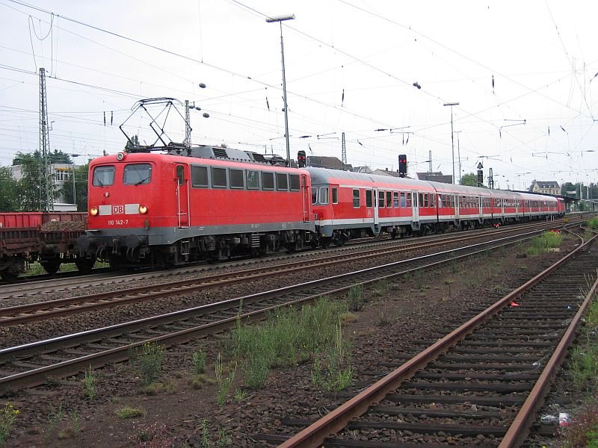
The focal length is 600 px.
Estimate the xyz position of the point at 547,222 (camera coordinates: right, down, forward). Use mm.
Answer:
(24577, -111, 58938)

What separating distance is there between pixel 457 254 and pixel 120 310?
1487 cm

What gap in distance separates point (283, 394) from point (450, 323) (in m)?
4.23

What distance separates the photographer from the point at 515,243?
27531 millimetres

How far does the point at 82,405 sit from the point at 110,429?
0.82 m

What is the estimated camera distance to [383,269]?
17094 mm

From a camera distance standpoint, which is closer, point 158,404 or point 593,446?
point 593,446

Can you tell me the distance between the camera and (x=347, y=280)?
14.9 m

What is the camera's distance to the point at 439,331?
8828 mm

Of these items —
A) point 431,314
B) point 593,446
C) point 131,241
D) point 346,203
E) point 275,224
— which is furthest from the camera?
point 346,203

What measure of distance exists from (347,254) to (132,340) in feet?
46.0

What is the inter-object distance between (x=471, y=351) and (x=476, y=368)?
0.82 meters

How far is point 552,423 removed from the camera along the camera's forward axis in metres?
4.88

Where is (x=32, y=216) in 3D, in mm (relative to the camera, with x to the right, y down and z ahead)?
(-7845, -209, 17547)

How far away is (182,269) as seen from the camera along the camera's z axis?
17.4 metres

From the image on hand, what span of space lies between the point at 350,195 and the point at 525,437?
22.9 m

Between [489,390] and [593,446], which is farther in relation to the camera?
[489,390]

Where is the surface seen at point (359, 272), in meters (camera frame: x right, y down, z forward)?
(1.61, 1.29, 15.76)

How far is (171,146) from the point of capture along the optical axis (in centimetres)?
1731

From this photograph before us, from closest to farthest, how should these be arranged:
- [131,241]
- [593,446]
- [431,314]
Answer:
[593,446] → [431,314] → [131,241]

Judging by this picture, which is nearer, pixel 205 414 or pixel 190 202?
pixel 205 414

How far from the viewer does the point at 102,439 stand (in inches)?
200

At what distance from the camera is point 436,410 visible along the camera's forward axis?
528cm
